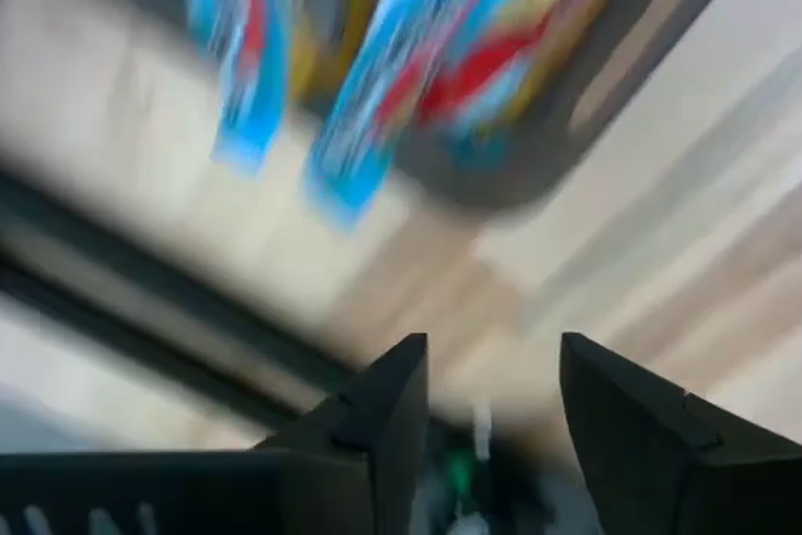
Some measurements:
How far are the fingers' ends from the blue packet at x=251, y=67?
A) 164 mm
B) 86 mm
-> B) 86 mm
